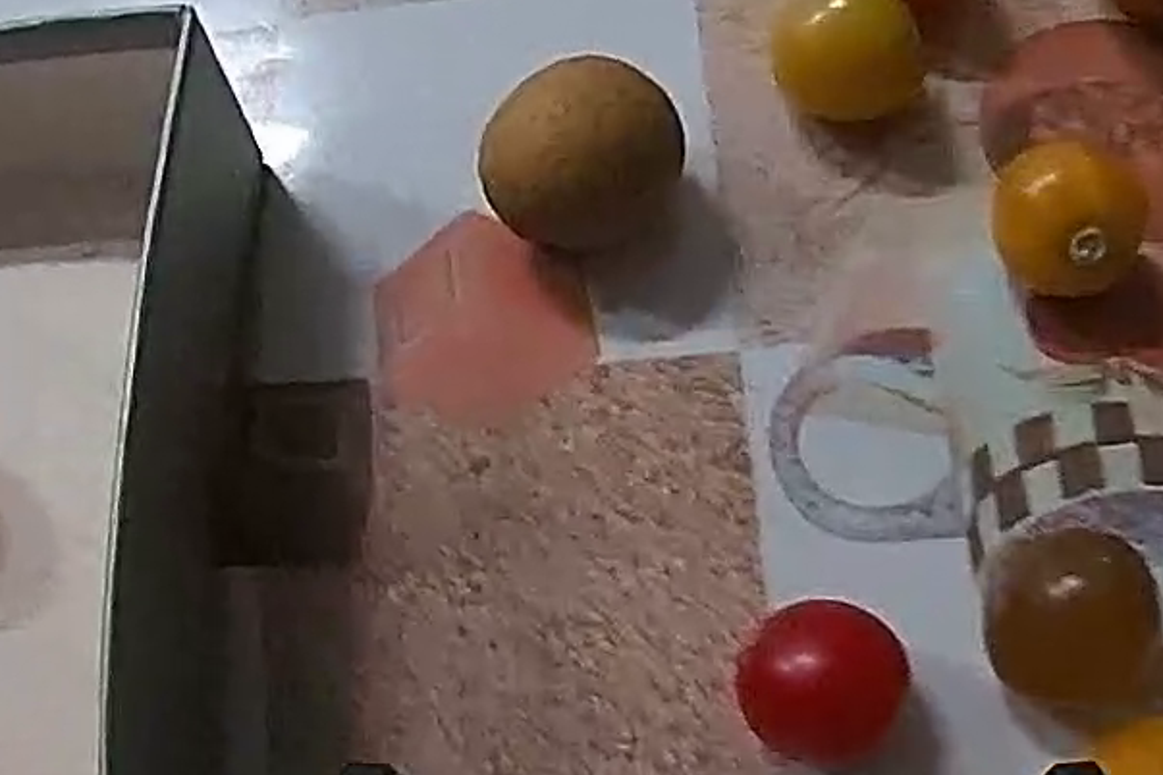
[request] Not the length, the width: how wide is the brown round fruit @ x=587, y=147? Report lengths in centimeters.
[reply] Approximately 2.6 cm.
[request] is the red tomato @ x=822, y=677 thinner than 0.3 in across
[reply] No.
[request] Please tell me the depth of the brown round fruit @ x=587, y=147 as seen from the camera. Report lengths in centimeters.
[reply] Approximately 14.3 cm.
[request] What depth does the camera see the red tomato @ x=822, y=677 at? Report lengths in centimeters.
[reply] Approximately 13.3 cm.
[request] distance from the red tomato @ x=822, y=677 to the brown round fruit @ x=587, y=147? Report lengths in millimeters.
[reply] Approximately 70 mm.
